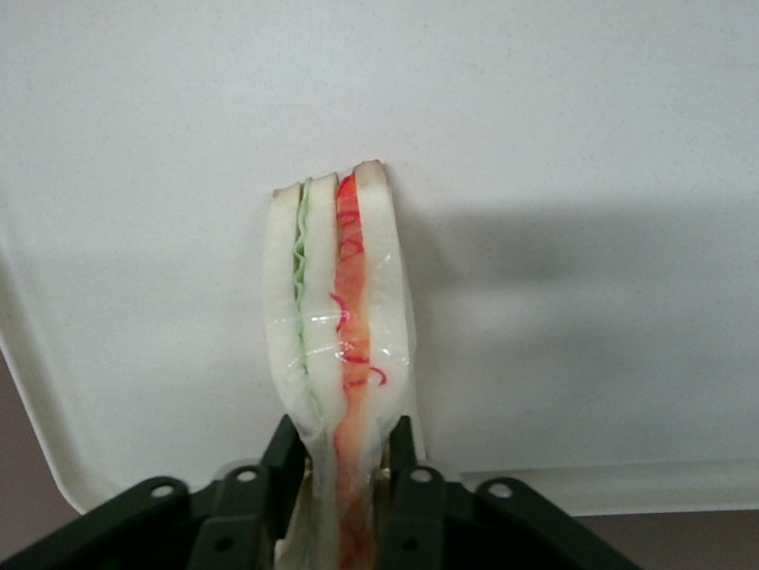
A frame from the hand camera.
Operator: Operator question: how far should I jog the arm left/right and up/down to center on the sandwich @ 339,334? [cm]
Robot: left by 0.2 centimetres, then up by 4.1 centimetres
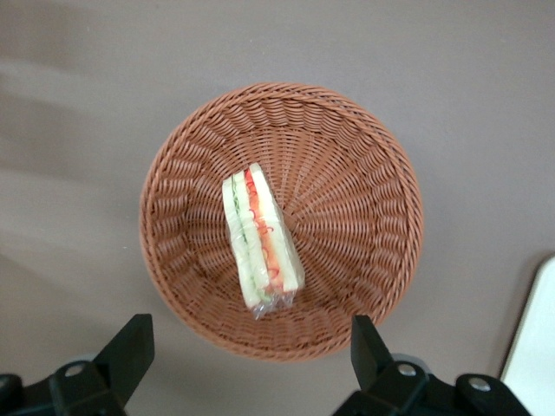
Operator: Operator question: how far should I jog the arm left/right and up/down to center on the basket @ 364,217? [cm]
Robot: right by 11.0 centimetres, then up by 0.9 centimetres
